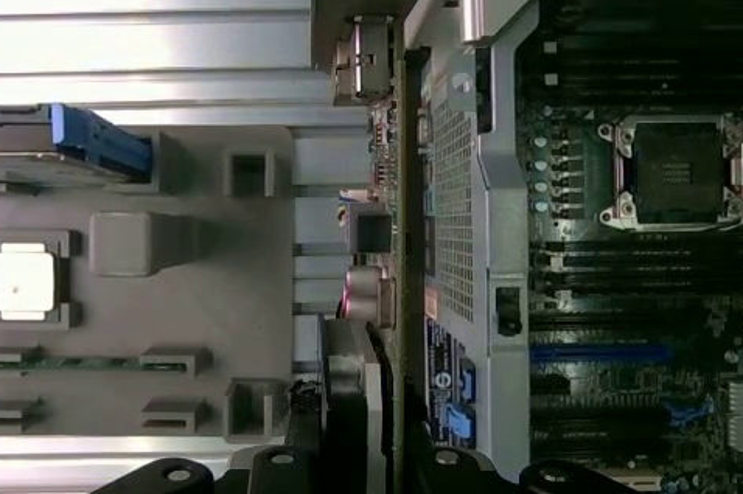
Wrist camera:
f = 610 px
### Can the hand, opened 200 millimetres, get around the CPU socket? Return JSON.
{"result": true}

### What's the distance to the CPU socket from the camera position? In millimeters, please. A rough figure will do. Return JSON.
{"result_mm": 391}

